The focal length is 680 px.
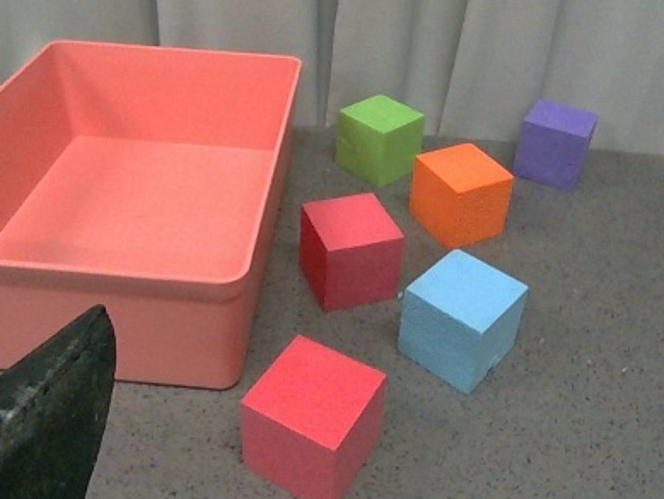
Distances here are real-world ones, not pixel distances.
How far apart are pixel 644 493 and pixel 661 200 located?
0.353m

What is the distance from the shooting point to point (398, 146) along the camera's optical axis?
0.636 meters

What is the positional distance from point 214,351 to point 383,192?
0.286 metres

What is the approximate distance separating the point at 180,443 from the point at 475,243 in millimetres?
304

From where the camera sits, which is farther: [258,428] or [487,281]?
[487,281]

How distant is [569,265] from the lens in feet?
1.870

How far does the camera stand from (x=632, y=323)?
1.699 feet

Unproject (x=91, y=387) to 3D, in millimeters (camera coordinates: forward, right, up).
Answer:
(90, -32, -18)

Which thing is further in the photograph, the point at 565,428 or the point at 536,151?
the point at 536,151

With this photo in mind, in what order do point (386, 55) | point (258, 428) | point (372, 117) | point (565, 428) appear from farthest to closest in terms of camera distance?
1. point (386, 55)
2. point (372, 117)
3. point (565, 428)
4. point (258, 428)

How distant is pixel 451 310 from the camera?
42.6 cm

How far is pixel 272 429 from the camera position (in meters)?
0.360

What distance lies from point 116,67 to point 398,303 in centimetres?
35.6

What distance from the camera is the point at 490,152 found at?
2.339ft

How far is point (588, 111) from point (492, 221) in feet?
0.723

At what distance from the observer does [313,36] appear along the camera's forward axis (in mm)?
684

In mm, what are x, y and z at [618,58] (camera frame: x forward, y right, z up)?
(669, 287, 190)

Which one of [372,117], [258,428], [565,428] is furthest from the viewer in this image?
[372,117]

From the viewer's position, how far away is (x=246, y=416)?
1.202ft

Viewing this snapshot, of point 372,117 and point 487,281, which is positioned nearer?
point 487,281

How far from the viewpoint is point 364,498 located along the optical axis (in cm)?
38.7

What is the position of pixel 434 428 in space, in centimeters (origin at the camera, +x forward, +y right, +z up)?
(42.9, 6.3, -11.0)

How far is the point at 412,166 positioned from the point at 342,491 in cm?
36.7
